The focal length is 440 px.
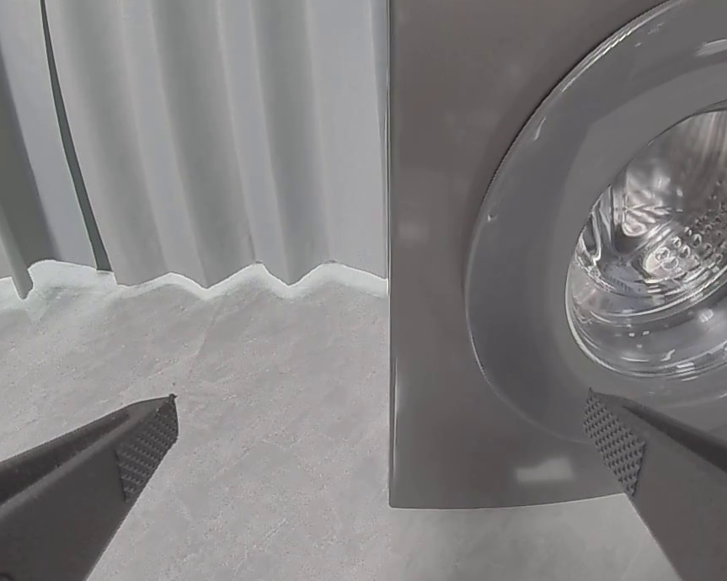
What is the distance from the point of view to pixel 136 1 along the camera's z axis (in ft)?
2.206

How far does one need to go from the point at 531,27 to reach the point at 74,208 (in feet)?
3.665

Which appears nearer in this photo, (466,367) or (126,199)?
(466,367)

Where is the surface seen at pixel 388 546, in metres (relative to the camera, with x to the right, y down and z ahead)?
(0.034, 0.372, 0.614)

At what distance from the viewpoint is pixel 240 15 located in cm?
70.7

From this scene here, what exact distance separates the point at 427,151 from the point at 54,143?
0.979 meters

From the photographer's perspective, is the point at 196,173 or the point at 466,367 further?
the point at 196,173

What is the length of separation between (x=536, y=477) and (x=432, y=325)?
330mm

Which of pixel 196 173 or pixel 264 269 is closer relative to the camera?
pixel 196 173

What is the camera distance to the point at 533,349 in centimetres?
38.9

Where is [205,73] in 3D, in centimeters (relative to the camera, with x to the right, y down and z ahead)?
(-33.2, -43.4, 79.8)

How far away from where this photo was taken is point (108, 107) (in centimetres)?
82.4

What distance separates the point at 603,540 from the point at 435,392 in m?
0.405

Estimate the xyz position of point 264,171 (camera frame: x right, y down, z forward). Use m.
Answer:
(-0.218, -0.253, 0.914)

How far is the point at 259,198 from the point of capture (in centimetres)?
96.5

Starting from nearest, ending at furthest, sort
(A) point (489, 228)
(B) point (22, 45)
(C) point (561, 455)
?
(A) point (489, 228) < (C) point (561, 455) < (B) point (22, 45)

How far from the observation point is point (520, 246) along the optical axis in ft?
1.042

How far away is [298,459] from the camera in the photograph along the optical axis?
73.3 cm

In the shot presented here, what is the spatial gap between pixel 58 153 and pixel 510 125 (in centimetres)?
103.8

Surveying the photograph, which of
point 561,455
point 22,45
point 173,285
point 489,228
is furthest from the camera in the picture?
point 173,285

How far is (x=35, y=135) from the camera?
846 mm

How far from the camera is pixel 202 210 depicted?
96.5cm

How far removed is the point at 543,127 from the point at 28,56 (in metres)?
1.046
